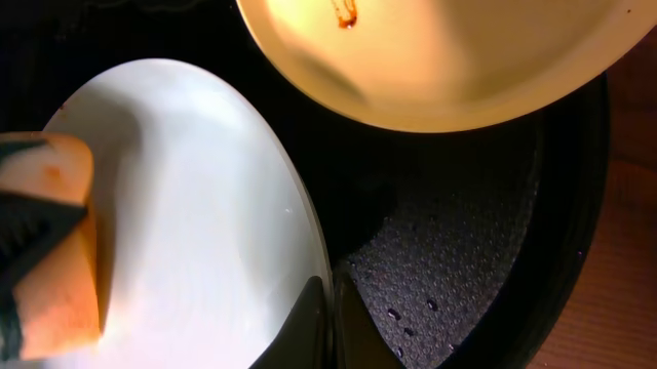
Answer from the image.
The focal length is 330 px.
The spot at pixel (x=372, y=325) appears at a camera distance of 0.067 m.
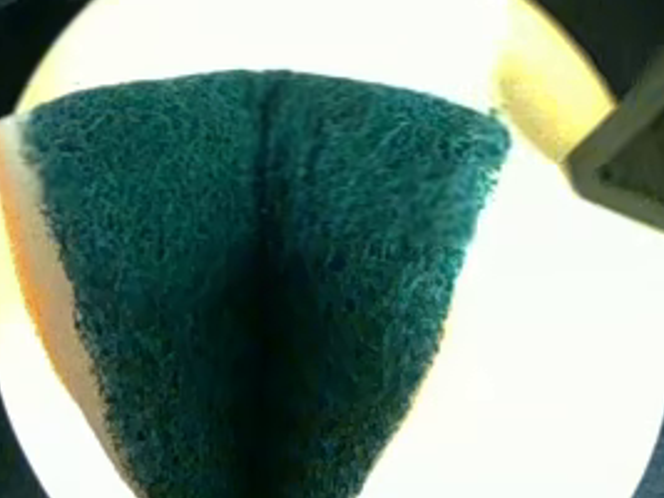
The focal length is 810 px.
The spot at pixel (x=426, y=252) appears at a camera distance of 0.083 m.
